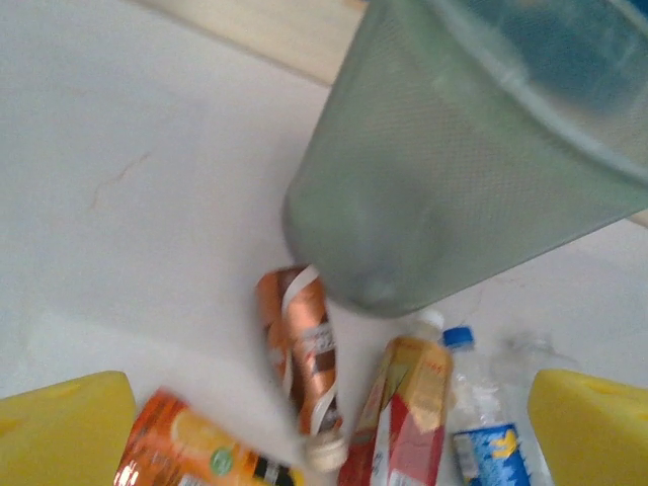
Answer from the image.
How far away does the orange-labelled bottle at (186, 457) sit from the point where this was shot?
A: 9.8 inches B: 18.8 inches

A

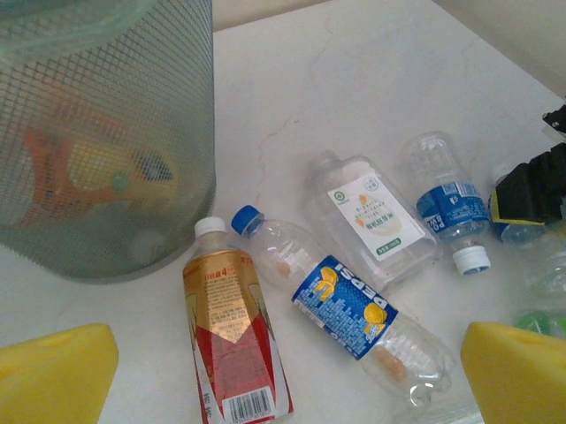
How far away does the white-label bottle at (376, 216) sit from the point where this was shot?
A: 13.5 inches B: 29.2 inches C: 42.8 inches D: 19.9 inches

A

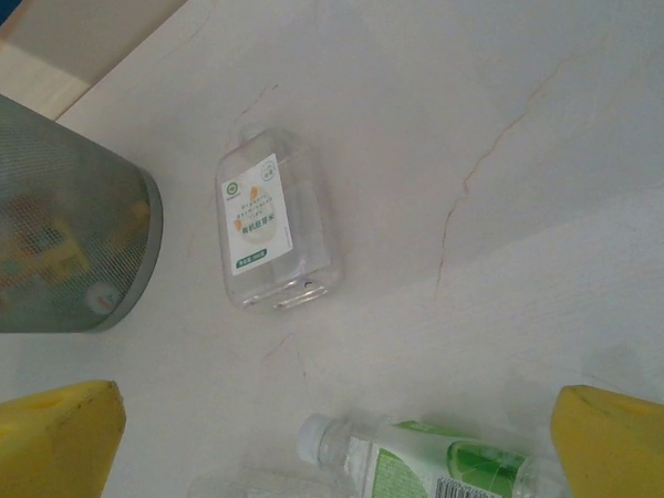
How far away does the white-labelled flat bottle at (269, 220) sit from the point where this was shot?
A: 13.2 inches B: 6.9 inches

A

